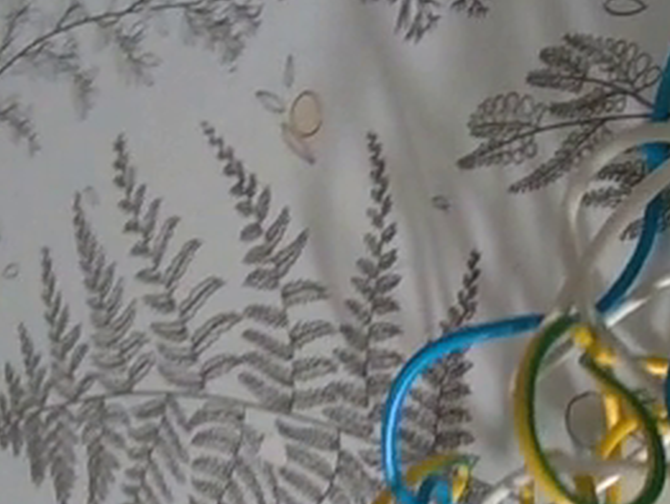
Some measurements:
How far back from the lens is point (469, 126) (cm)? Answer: 14.7 centimeters
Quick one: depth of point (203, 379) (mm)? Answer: 195 millimeters
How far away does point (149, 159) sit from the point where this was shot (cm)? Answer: 20.8 centimeters
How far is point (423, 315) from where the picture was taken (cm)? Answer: 15.3 centimeters
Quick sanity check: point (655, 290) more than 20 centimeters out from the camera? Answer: no
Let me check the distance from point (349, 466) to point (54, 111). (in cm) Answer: 11.2 centimeters
